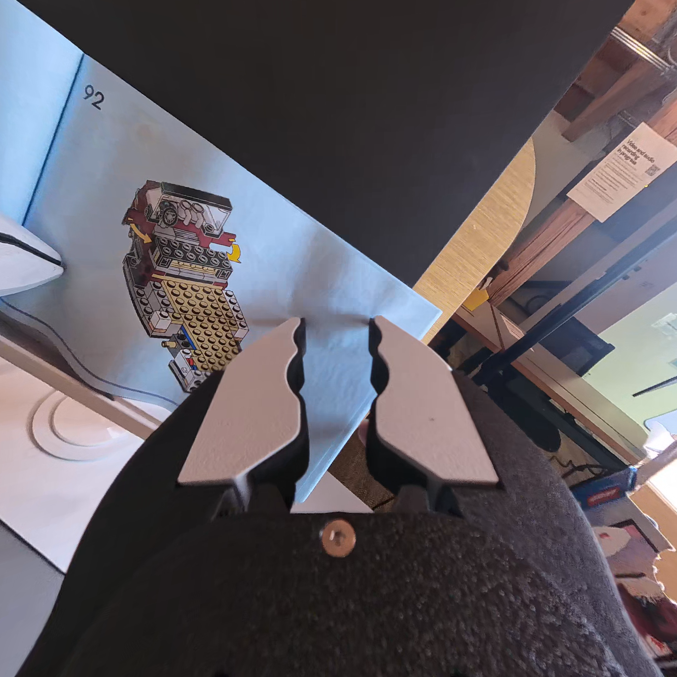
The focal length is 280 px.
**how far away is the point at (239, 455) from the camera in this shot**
6.7 cm

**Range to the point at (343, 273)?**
13.2 cm

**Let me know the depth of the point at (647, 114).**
335.2 cm

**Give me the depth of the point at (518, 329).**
176.3 cm

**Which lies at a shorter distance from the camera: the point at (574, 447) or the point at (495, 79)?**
The point at (495, 79)

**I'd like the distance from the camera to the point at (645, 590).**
16.1 cm

